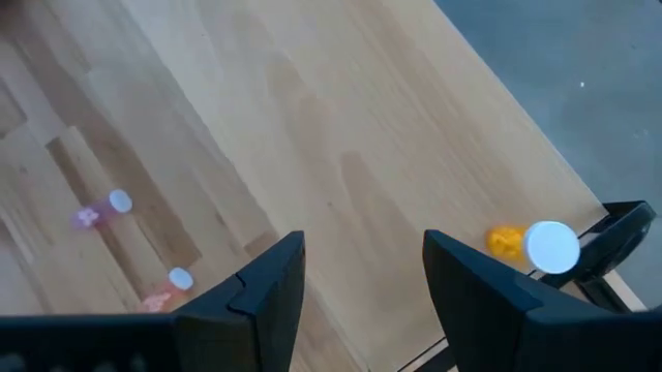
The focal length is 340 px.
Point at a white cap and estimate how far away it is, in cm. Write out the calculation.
Location: (552, 247)
Opposite edges: (524, 247), (579, 247)
Apparent span = 579 − 524 = 55 px
Actual span ≈ 2.7 cm
Depth = focal length × actual span ÷ apparent span = 340 × 2.7 ÷ 55 = 16.7 cm
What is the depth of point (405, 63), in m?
0.248
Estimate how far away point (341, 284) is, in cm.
23.3
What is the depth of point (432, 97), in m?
0.245
